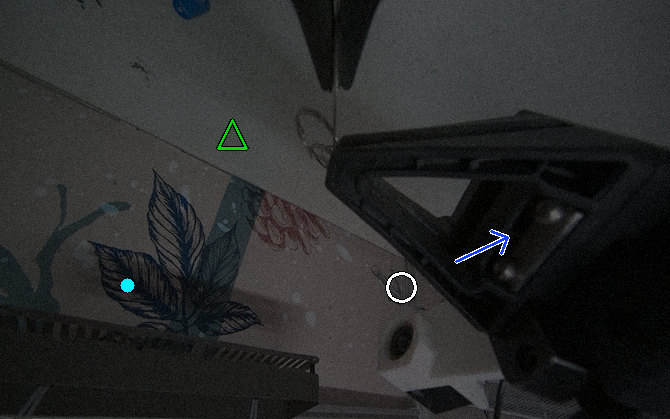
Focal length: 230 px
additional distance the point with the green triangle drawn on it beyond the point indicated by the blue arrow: 37 centimeters.
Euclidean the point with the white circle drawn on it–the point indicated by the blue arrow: 79 centimeters.
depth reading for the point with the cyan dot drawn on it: 41 centimeters.
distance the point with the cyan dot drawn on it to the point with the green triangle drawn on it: 31 centimeters.
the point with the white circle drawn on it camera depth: 81 centimeters.
